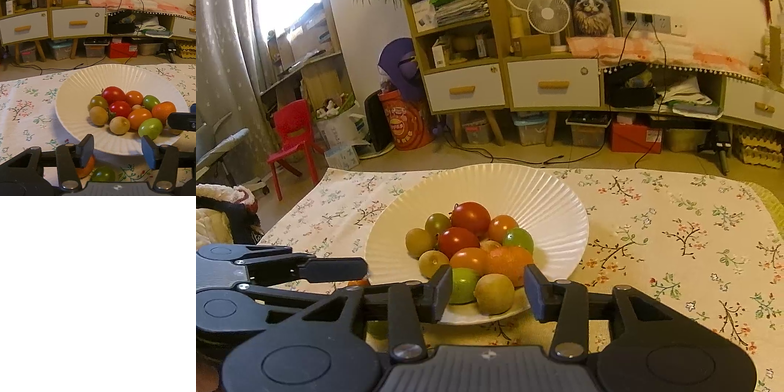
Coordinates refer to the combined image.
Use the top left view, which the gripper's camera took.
**Question:** Checking: how far is the green tomato seen at (103,173) from my camera right now (mm)? Return JSON.
**Answer:** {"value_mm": 170}

**Question:** please estimate depth for the point at (126,31)
Use mm. Return JSON.
**Answer:** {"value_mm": 1071}

**Question:** Given the tablecloth seen at (5,109) and the point at (33,51), return the one closer to the camera. Return JSON.
**Answer:** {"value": "tablecloth seen at (5,109)"}

**Question:** Check if the point at (31,0) is closer to camera than the white ribbed plate seen at (101,77). Return JSON.
**Answer:** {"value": false}

**Question:** Find the depth of the point at (52,127). Use mm. Return JSON.
**Answer:** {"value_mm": 247}

**Question:** depth from camera for the point at (44,36)
Use mm. Return JSON.
**Answer:** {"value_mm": 1016}

